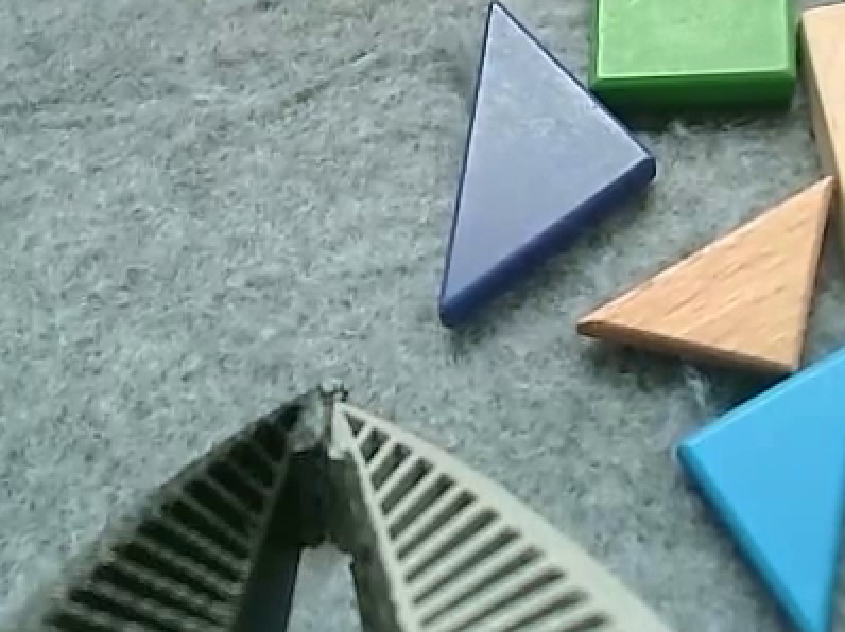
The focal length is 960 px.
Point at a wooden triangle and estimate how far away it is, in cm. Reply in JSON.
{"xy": [733, 304], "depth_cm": 15.1}
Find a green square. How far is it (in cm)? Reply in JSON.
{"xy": [695, 11], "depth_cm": 17.1}
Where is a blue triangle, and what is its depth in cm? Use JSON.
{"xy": [548, 162], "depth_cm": 16.8}
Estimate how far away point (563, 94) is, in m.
0.172
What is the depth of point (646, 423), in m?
0.157
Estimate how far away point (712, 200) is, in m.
0.168
